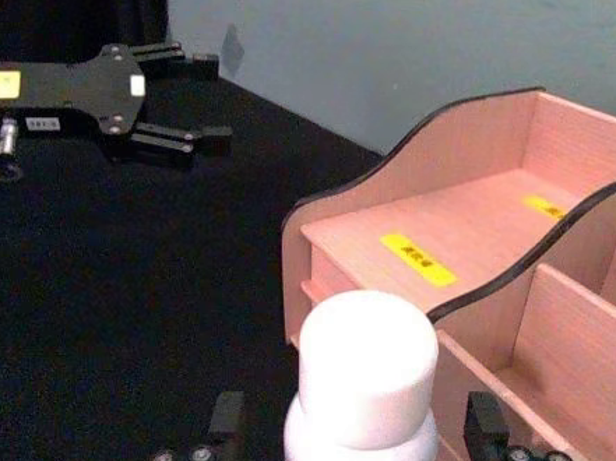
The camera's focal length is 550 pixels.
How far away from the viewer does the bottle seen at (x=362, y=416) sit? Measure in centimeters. The camera is 12.8 centimeters from the bottle seen at (x=362, y=416).
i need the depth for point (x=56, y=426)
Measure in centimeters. Looks like 29.0 centimeters.
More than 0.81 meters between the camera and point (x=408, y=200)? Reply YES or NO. NO.
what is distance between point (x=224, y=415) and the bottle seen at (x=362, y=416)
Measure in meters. About 0.042 meters, straight-line.
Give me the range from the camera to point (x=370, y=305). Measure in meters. It's 0.144 meters away.
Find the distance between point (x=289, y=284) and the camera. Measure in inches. Estimated at 12.5 inches.
